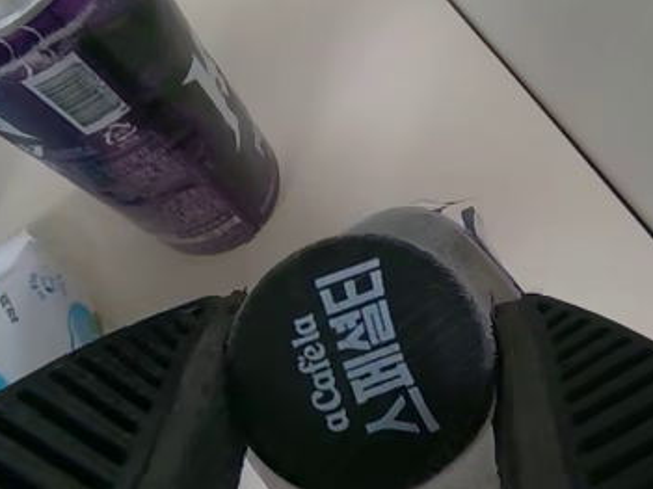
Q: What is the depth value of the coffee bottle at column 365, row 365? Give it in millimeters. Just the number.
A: 97
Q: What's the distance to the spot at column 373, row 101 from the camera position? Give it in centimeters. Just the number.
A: 29.6
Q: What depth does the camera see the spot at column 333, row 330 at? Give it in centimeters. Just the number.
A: 9.9
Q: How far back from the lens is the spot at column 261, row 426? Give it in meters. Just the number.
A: 0.100
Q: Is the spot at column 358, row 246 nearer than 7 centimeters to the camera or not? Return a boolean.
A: False
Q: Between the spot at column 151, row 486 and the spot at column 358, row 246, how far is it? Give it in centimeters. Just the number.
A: 4.0
